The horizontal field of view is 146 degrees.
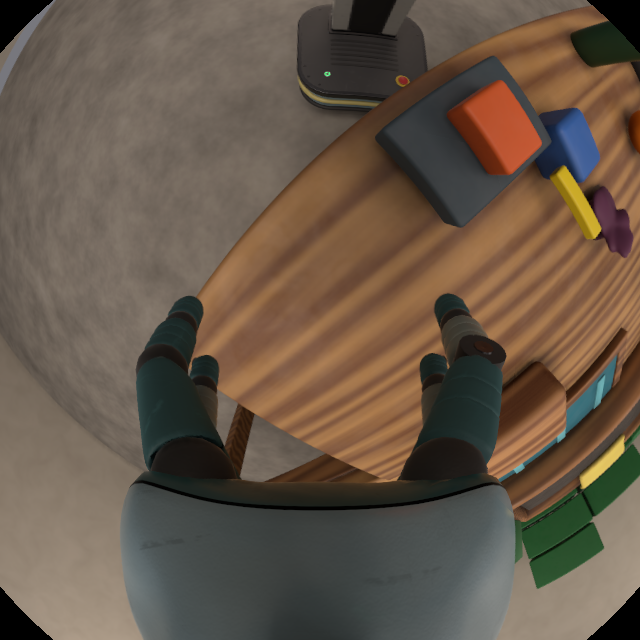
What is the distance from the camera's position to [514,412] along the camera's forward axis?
0.245 meters

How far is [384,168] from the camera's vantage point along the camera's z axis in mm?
173

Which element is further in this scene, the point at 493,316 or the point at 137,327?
the point at 137,327

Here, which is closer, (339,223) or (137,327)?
(339,223)

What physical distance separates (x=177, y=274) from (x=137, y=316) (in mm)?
424

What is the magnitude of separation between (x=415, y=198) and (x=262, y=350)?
0.674 ft

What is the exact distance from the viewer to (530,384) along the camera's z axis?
9.74 inches

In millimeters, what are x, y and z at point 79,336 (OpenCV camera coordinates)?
(-1796, 123, 1259)

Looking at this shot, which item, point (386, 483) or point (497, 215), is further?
point (497, 215)

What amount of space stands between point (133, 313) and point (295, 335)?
140.9 cm

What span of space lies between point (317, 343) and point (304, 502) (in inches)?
8.68

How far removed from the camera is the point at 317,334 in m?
0.245

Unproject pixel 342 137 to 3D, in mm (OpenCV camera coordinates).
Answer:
(18, -144, 162)

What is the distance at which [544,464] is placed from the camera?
0.372 metres

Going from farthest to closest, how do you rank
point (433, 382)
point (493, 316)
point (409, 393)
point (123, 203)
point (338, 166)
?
point (123, 203)
point (409, 393)
point (493, 316)
point (338, 166)
point (433, 382)

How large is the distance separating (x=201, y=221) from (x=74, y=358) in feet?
5.746

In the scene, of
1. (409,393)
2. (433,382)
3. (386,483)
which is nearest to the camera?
(386,483)

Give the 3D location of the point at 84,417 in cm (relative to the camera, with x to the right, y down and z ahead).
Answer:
(-263.4, 109.0, 176.8)

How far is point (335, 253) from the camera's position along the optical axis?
0.680 ft

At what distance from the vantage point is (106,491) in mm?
1628

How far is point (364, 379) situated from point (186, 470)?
0.824 feet

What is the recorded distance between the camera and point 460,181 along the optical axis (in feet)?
0.446

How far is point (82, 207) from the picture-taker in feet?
2.815
